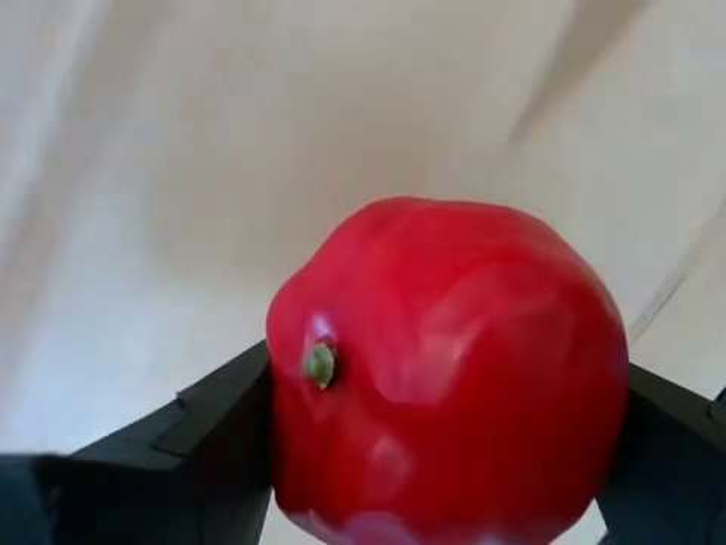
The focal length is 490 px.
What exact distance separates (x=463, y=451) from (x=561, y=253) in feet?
0.104

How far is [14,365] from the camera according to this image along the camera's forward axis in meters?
0.143

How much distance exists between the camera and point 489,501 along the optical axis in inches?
2.55

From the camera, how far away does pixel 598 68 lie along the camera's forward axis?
5.19 inches

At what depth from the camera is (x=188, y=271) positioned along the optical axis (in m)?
0.139

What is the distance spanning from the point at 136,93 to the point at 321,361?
0.092 meters

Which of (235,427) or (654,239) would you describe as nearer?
(235,427)

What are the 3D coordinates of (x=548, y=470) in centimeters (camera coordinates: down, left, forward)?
(2.7, -2.6, 6.6)

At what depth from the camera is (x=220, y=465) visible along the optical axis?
0.217 ft

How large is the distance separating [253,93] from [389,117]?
0.035 m

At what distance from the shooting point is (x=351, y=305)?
0.232 ft

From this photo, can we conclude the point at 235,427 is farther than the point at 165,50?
No

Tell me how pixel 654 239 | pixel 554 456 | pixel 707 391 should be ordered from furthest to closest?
1. pixel 707 391
2. pixel 654 239
3. pixel 554 456

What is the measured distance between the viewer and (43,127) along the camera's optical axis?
0.124m

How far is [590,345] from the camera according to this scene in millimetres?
65

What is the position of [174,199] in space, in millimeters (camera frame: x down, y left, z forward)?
(-19, 50, 133)

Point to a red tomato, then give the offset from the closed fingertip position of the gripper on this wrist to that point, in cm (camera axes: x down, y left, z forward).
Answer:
(448, 371), offset (-0.8, 0.5, -4.7)

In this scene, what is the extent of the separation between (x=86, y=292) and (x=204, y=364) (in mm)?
38
